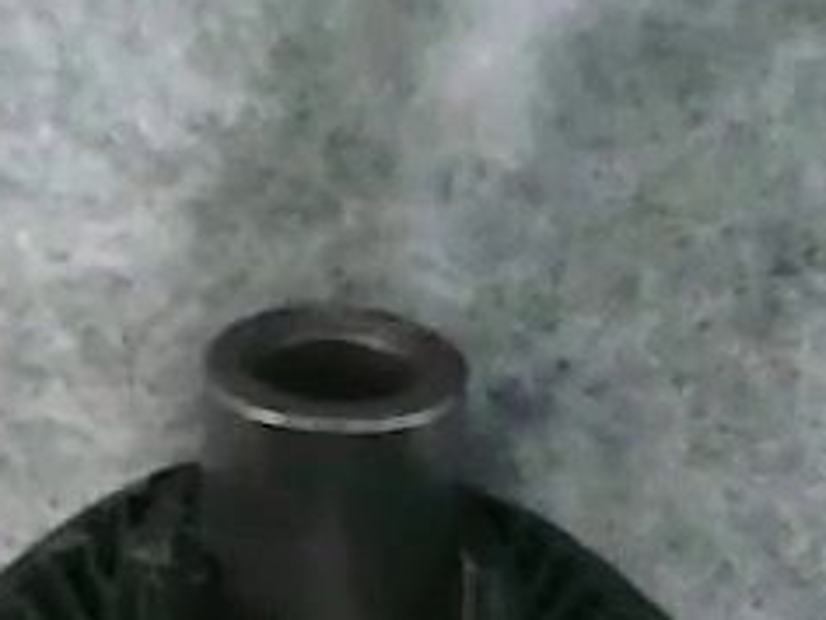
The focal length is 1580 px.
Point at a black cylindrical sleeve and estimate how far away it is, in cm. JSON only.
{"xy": [323, 408], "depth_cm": 10.6}
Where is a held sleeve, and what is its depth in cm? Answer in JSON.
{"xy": [327, 583], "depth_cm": 10.9}
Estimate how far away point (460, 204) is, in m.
0.118
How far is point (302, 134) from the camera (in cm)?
11.6
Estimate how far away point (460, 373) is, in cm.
11.3
